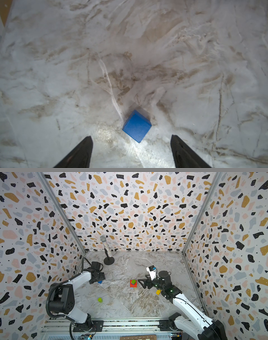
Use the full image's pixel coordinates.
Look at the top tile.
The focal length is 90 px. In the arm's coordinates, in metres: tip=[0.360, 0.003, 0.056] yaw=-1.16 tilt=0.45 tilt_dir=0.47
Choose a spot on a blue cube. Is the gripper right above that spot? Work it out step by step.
Blue cube: pixel (136, 126)
Where the gripper would land: (132, 127)
Error right in the picture ~ 0.007 m
Error up in the picture ~ 0.003 m
Picture right, in the arm's axes = (cos(yaw), sin(yaw)) = (cos(-1.16), sin(-1.16)) = (0.399, -0.917)
Picture up, in the arm's axes = (-sin(yaw), cos(yaw)) = (0.917, 0.399)
Move = error right * picture right + error up * picture up = 0.007 * (0.399, -0.917) + 0.003 * (0.917, 0.399) = (0.006, -0.005) m
Target = tip + move = (0.360, 0.003) + (0.006, -0.005) = (0.366, -0.002) m
Length of the move = sqrt(0.006**2 + (-0.005)**2) = 0.008 m
Lined up (within 0.02 m)? 0.008 < 0.02, so yes
